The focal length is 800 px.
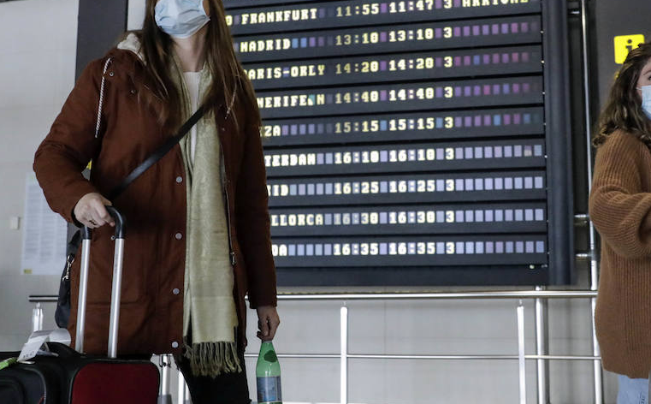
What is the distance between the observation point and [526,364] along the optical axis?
5.09 m

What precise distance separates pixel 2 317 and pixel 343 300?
3.03 metres

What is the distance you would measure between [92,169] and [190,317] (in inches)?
14.9

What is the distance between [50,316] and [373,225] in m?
2.82

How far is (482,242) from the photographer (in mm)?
4473

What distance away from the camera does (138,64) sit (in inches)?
68.3

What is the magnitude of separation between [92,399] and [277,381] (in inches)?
20.6

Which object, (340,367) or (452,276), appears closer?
(452,276)

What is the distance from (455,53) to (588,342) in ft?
6.42

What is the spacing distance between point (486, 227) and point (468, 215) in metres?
0.12

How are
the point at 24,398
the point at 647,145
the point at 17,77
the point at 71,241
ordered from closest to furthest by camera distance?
the point at 24,398
the point at 71,241
the point at 647,145
the point at 17,77

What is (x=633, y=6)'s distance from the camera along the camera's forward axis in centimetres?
493

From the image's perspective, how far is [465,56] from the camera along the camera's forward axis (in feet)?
15.4

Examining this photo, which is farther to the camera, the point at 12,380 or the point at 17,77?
the point at 17,77

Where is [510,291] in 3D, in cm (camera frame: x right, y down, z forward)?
(102, 50, 440)

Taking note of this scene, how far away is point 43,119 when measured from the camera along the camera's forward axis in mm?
6266

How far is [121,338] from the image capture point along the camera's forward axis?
1.55 metres

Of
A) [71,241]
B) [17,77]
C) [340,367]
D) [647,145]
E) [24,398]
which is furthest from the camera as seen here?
[17,77]

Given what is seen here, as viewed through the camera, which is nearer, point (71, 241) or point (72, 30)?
point (71, 241)

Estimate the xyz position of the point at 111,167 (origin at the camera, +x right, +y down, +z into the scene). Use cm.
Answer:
(-45, -7, 166)

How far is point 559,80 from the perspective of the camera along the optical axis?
4.56 metres

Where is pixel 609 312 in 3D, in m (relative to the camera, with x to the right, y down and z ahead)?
(0.73, 0.29, 2.06)

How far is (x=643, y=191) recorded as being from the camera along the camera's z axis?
208cm
